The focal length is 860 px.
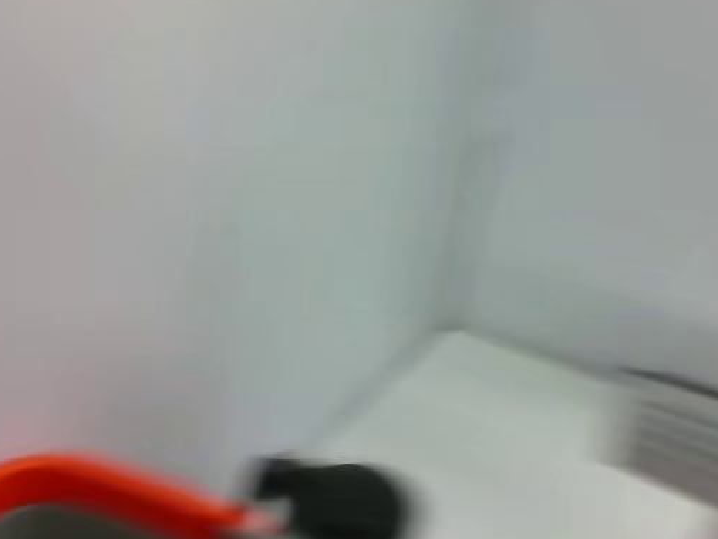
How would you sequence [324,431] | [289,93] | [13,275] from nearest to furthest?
[13,275] < [289,93] < [324,431]

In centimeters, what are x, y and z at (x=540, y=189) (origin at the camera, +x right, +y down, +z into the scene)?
(17.4, -7.6, 83.4)

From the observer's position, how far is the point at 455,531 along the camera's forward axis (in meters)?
0.646

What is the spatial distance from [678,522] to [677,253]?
0.806 ft

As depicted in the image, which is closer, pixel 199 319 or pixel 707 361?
pixel 199 319

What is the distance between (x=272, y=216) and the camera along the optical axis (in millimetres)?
505

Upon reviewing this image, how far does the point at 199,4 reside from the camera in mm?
396

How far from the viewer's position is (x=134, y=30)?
0.371 metres

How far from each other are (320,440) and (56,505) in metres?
0.278

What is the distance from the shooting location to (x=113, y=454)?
46.7 centimetres

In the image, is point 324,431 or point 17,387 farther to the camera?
point 324,431

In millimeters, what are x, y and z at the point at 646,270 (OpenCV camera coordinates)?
(268, 1, 814)

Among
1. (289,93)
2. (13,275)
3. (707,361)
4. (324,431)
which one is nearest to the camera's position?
(13,275)

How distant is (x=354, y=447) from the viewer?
718 millimetres

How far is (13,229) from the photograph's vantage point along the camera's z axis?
1.185ft

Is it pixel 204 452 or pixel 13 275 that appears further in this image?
pixel 204 452

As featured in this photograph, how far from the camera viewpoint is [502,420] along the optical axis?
0.763 meters

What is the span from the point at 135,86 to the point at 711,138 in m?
0.533

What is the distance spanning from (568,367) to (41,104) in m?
0.616

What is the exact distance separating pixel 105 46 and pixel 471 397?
1.697 ft

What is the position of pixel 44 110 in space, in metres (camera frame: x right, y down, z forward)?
(-0.126, -0.064, 0.351)

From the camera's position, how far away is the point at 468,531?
648 mm

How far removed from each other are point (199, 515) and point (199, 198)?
0.516 ft
